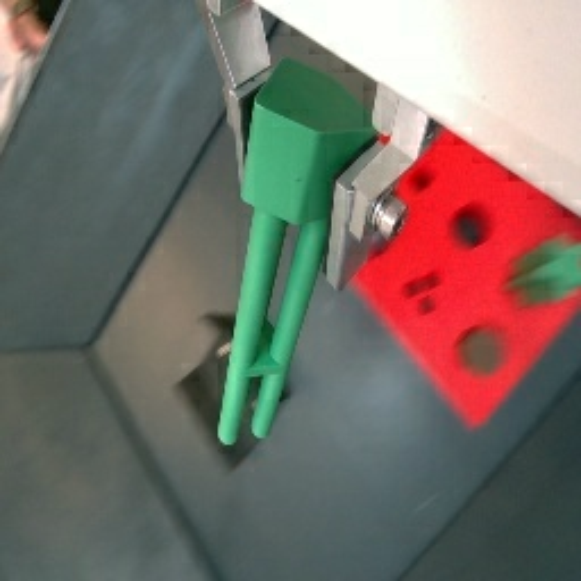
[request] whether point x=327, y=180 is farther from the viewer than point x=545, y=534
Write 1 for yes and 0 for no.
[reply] 0
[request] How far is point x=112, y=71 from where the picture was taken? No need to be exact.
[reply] 477mm.
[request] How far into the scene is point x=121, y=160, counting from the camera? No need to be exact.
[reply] 514mm.
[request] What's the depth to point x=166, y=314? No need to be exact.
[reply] 550mm.
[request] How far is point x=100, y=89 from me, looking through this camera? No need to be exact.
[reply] 481mm.
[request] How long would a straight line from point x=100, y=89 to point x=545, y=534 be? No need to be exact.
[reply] 640mm.
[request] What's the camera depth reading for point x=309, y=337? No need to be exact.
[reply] 469mm.
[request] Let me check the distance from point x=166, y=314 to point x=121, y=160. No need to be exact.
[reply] 183mm.
